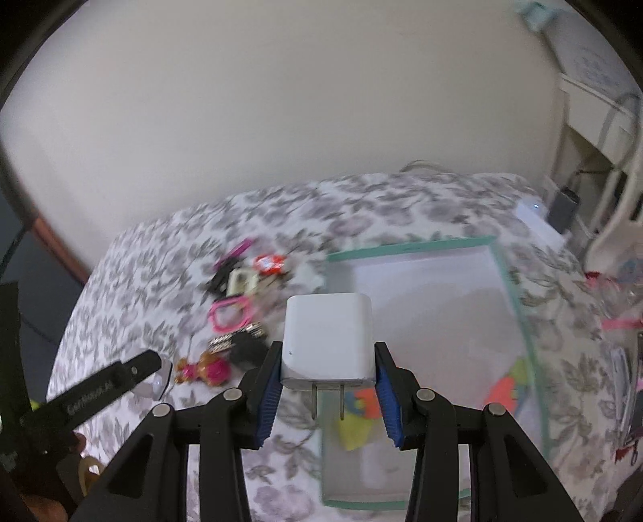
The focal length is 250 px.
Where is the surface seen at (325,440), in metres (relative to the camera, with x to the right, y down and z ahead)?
(0.000, 0.161, 0.217)

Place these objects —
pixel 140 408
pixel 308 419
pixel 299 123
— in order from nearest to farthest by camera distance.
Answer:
pixel 308 419 < pixel 140 408 < pixel 299 123

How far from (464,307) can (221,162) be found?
0.569m

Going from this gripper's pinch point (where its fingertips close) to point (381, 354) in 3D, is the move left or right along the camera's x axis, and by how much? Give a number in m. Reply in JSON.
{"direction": "right", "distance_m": 0.023}

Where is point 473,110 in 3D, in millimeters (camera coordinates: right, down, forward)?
(292, -343, 335)

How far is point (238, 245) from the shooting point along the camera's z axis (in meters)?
0.410

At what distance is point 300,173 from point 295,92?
18.7 centimetres

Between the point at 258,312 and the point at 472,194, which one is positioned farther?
the point at 472,194

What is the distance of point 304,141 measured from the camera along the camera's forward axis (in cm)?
45.2

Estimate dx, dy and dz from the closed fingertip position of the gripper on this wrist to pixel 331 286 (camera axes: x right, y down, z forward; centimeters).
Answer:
(0.6, -3.2, 19.2)

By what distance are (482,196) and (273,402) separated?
1.538 feet

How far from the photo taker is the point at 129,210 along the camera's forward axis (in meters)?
0.624

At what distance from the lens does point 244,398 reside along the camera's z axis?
0.074 metres

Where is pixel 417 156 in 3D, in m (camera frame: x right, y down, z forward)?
(0.191, -0.264, 0.445)

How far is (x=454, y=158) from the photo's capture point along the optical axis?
0.427 m

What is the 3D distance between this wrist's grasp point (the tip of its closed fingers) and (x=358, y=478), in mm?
167

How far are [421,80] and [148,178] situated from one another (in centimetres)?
72.3

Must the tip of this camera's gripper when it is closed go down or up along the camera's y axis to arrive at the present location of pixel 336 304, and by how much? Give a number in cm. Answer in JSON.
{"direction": "up", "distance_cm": 2.7}

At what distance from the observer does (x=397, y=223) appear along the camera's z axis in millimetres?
369

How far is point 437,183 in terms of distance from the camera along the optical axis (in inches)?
16.17

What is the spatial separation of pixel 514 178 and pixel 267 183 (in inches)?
22.28

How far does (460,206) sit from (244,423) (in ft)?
1.414

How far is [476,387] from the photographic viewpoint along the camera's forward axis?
0.208 metres

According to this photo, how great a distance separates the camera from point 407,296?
292 mm

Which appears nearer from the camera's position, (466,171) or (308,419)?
(308,419)

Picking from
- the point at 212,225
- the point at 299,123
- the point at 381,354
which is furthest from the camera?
the point at 212,225

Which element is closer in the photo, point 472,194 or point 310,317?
point 310,317
